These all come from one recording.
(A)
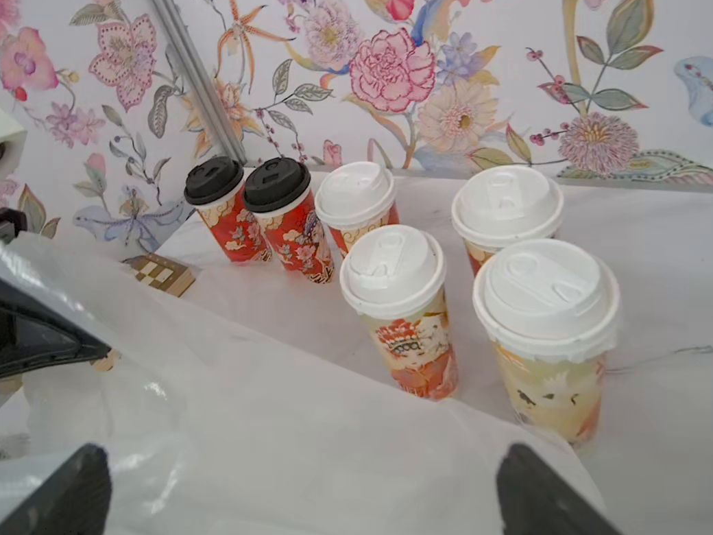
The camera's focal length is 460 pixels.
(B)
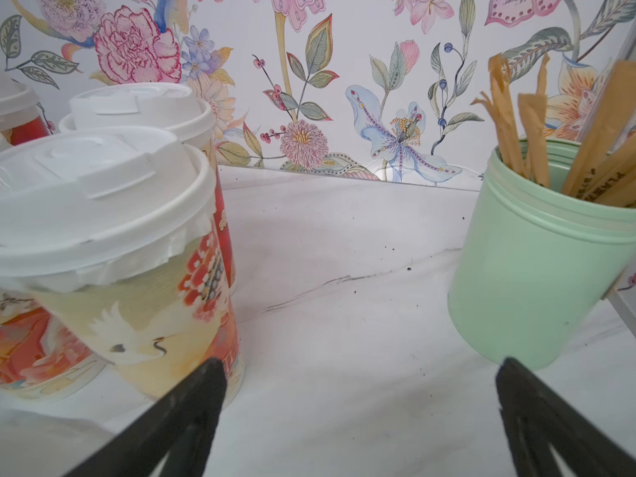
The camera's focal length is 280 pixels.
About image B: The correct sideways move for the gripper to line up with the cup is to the left.
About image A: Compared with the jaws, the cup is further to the right in the image.
